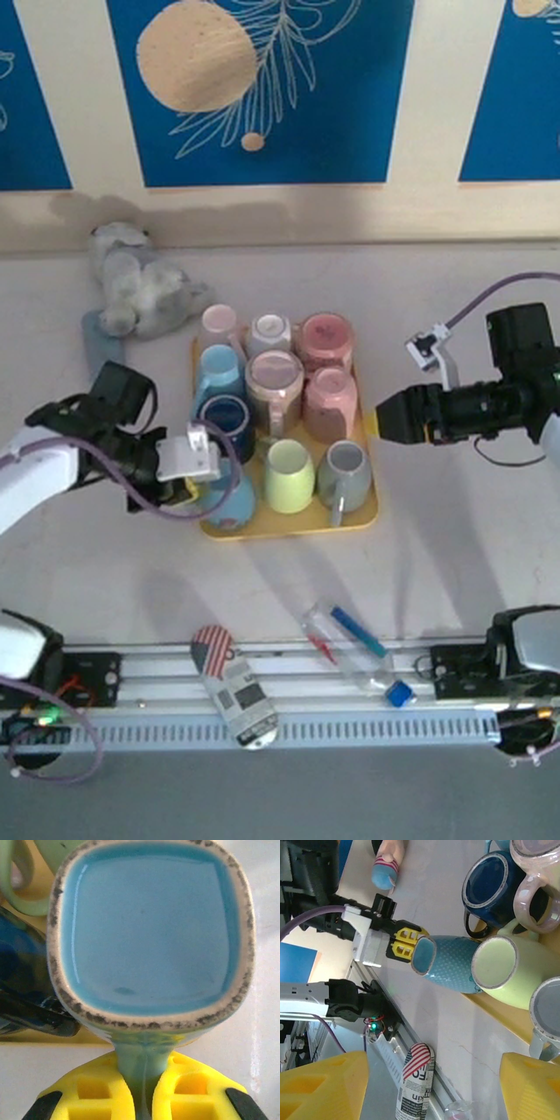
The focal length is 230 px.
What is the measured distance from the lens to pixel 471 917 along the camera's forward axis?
1.356 feet

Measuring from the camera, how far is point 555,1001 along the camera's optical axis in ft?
0.59

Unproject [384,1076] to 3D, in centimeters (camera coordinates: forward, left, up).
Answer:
(55.4, 8.4, -23.1)

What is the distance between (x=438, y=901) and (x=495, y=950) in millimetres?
305

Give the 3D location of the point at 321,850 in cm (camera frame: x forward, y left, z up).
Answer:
(25.4, 10.8, 14.2)

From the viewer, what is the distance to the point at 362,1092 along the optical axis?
89 mm

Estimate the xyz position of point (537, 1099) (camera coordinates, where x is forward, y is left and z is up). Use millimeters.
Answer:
(61, -33, -33)

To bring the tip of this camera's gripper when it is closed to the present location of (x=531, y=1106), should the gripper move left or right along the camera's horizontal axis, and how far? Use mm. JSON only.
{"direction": "right", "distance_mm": 27}

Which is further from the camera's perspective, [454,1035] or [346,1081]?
[454,1035]

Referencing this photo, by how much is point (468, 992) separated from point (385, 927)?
5.69 inches

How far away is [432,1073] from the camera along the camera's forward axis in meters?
0.42

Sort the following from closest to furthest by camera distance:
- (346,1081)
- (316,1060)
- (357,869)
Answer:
(346,1081)
(357,869)
(316,1060)

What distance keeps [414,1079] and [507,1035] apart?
19.0 cm

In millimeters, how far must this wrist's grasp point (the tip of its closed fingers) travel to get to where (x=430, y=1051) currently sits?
344

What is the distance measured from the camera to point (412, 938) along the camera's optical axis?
322 mm

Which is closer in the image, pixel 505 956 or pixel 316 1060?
pixel 505 956

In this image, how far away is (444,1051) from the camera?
16.09 inches

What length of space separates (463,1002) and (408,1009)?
165 millimetres

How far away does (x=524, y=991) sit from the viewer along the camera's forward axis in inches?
8.87

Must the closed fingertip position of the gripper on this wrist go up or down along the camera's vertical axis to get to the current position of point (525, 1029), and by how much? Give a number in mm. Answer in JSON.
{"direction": "down", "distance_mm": 31}

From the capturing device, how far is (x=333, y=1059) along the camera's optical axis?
83mm

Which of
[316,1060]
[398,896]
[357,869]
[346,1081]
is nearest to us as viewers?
[346,1081]

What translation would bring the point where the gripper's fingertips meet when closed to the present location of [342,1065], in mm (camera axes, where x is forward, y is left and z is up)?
(-16, 32, 5)

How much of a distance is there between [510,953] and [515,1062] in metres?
0.16

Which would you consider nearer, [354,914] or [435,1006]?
[354,914]

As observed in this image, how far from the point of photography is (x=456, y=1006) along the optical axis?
1.329 ft

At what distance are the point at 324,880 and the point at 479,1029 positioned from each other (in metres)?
0.30
